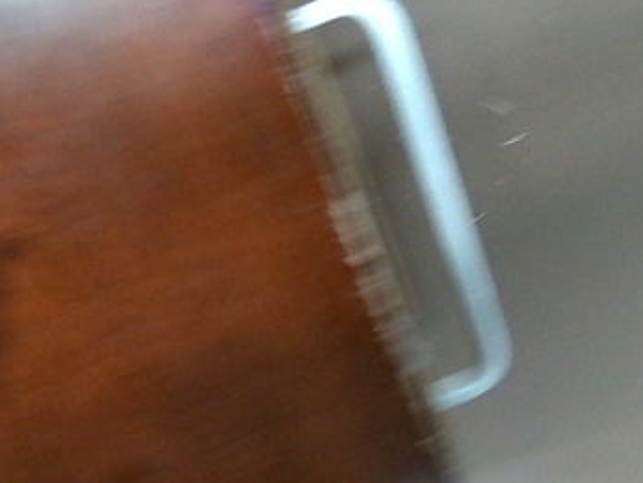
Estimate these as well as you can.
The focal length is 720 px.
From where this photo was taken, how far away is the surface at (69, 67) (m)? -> 0.196
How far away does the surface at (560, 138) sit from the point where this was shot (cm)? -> 42.8
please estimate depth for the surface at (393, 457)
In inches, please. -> 9.6
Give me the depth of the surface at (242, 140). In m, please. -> 0.206
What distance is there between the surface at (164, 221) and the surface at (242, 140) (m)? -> 0.033
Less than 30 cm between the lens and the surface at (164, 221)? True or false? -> true
